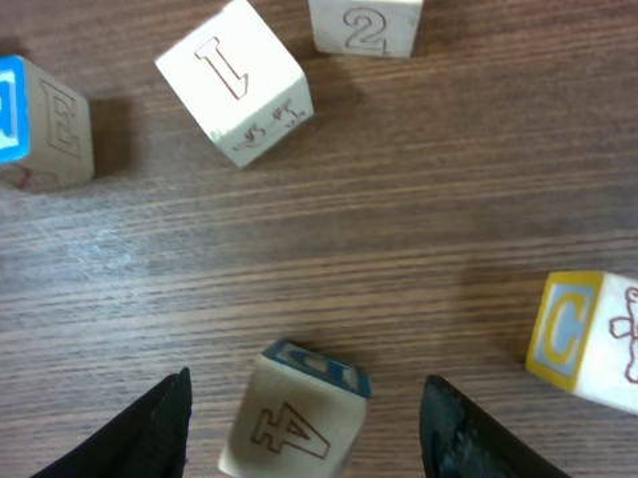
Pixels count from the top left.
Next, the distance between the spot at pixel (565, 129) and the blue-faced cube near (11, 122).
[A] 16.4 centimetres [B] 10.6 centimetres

A

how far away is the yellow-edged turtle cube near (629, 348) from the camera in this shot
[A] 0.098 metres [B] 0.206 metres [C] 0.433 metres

A

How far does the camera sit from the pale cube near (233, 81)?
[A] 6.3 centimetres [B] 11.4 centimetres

B

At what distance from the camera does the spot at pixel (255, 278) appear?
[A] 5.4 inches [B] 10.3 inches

A

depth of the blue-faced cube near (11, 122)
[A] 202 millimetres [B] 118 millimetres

B

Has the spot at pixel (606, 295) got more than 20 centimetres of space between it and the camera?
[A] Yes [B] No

B

